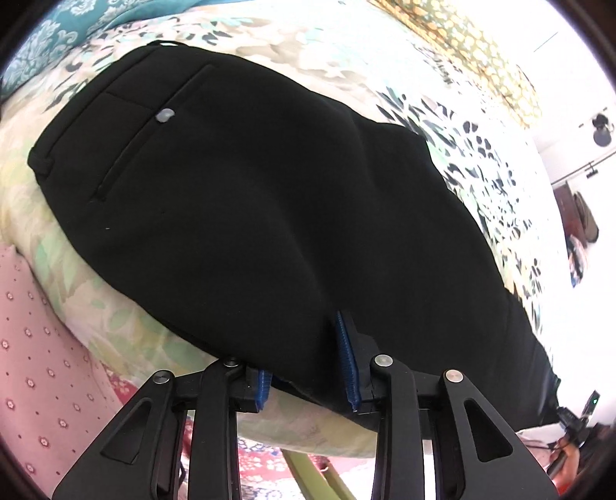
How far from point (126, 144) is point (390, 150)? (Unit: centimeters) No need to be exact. 19
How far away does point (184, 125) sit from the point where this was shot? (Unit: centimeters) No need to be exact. 11
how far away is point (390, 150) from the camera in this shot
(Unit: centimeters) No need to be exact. 17
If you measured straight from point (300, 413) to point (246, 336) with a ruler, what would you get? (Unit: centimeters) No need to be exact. 7
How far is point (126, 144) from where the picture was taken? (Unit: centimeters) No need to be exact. 10
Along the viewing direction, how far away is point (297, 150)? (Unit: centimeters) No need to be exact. 13
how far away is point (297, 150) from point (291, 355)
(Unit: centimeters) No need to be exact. 11
